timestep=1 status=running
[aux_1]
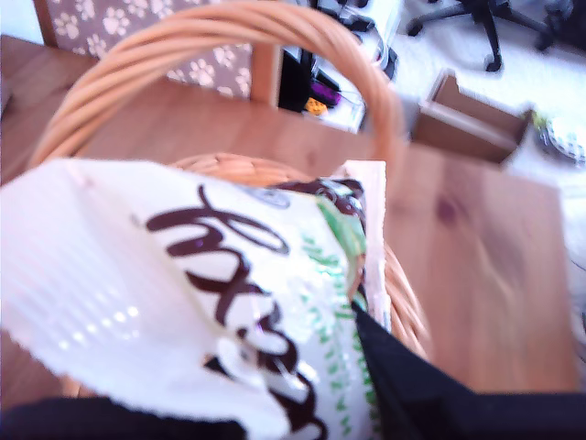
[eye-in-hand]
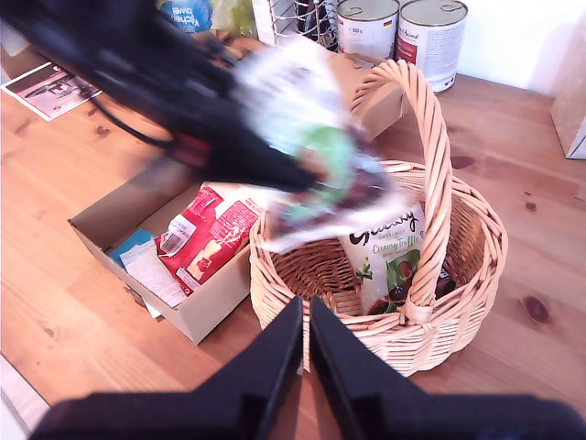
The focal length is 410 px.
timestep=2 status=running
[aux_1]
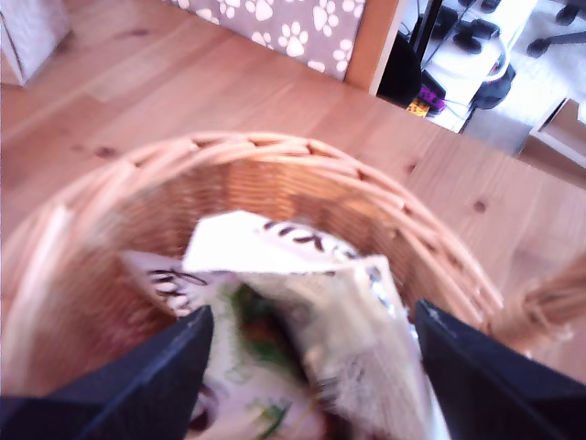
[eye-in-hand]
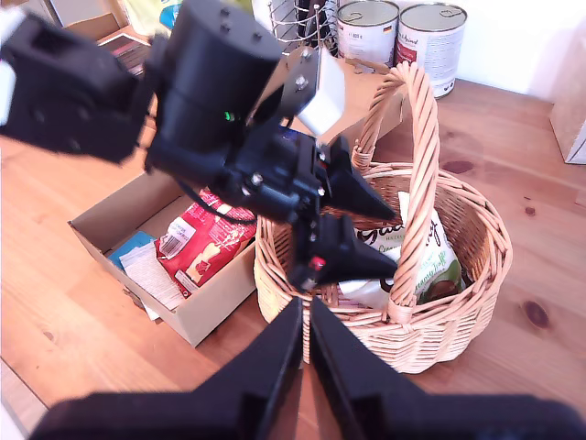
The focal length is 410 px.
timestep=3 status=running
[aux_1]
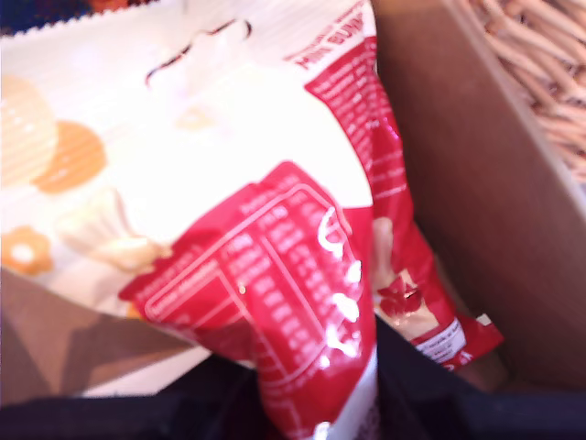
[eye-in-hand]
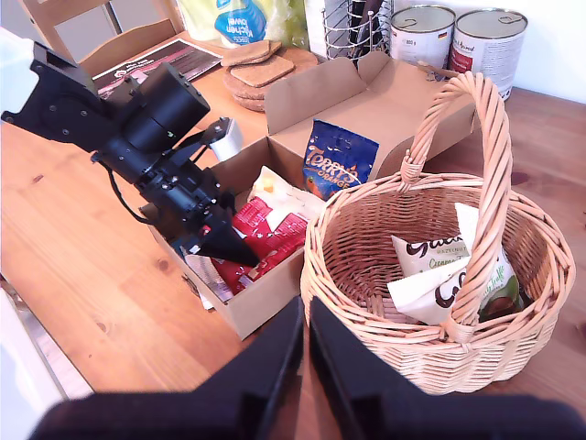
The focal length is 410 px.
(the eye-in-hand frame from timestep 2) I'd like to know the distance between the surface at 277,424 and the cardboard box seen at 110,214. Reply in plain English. Close to 481mm.
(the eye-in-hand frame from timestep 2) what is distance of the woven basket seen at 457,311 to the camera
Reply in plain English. Somewhere near 303mm.
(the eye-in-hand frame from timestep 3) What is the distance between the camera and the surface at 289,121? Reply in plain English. The surface at 289,121 sits about 609mm away.
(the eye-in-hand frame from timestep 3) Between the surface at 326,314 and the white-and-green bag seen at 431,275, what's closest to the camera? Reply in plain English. That would be the surface at 326,314.
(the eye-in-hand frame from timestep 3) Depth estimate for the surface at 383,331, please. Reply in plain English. About 298mm from the camera.
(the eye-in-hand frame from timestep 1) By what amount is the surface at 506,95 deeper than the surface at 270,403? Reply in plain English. 601mm.
